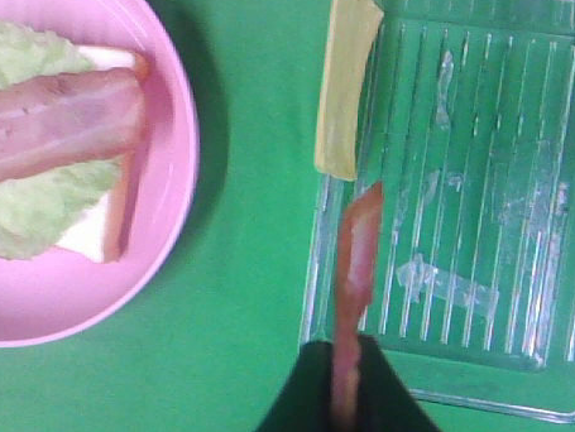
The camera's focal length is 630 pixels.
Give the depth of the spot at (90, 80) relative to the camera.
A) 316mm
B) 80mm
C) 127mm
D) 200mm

A

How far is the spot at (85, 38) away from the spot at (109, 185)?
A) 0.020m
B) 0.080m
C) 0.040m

B

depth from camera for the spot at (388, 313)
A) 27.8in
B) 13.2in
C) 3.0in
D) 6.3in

B

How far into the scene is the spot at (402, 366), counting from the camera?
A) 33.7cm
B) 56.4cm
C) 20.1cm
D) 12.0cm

A

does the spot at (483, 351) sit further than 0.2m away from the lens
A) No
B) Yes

B

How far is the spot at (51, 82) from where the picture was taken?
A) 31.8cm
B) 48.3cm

A

